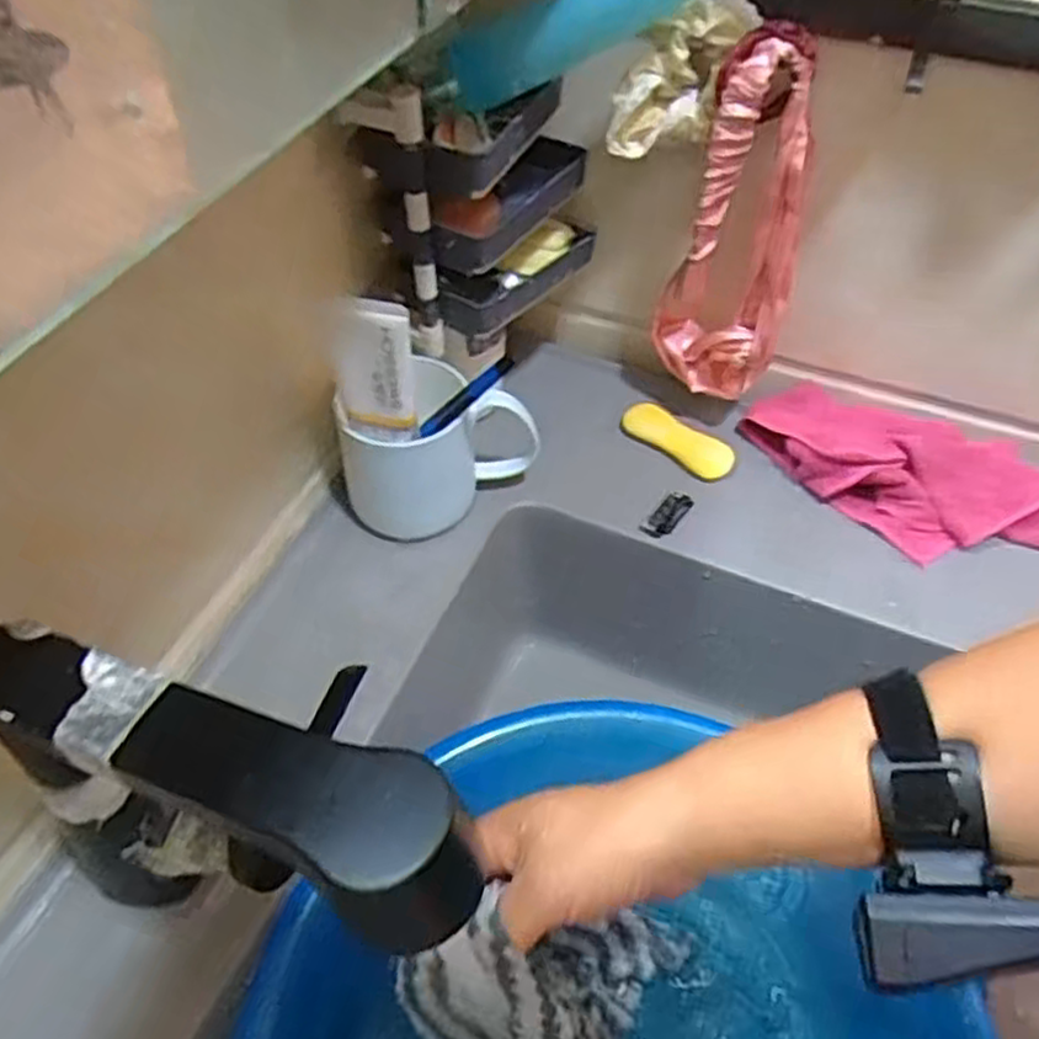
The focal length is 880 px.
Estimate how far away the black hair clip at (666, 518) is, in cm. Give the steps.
Edge pixels: (686, 494), (650, 536)
Actual size ≈ 3.8 cm
Size in pixels = √((686 - 650)² + (536 - 494)²) = 55 px
Depth = focal length × actual size / size in pixels = 880 × 3.8 / 55 = 60.8 cm
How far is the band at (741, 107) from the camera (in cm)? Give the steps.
Edge pixels: (794, 24), (697, 393)
Actual size ≈ 24.2 cm
Size in pixels = √((794 - 697)² + (393 - 24)²) = 382 px
Depth = focal length × actual size / size in pixels = 880 × 24.2 / 382 = 55.7 cm
